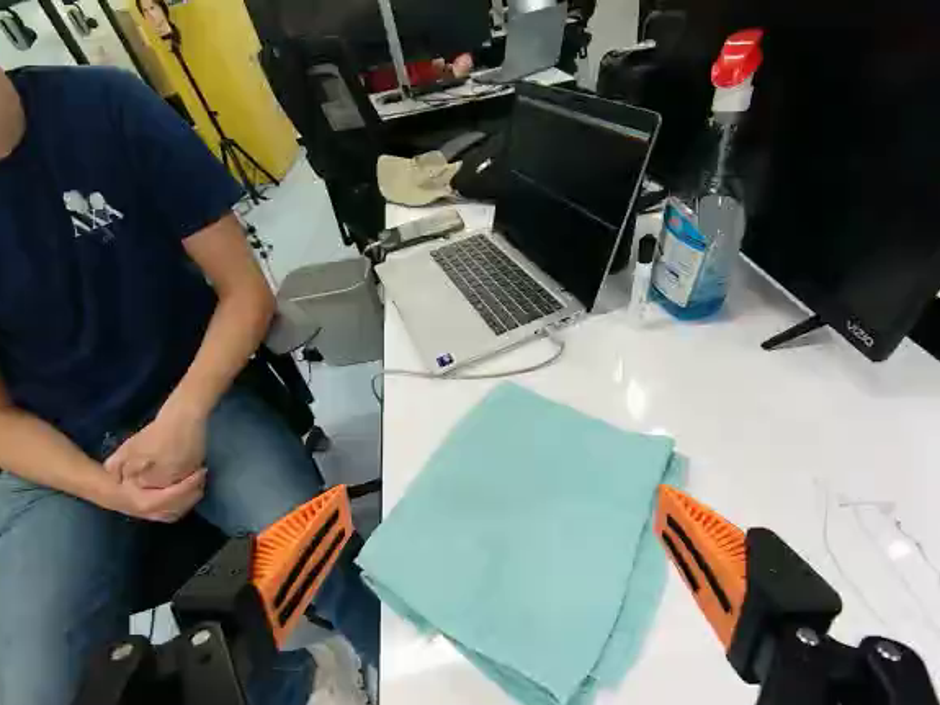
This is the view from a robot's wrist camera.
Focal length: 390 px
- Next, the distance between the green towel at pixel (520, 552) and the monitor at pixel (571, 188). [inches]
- Roughly 18.0 in in a straight line.
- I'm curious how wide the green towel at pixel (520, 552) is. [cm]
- 23.1 cm wide.
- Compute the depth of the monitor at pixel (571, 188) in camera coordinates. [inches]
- It's roughly 20.2 in from the lens.
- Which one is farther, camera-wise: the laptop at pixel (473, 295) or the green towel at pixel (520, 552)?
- The laptop is the farther one.
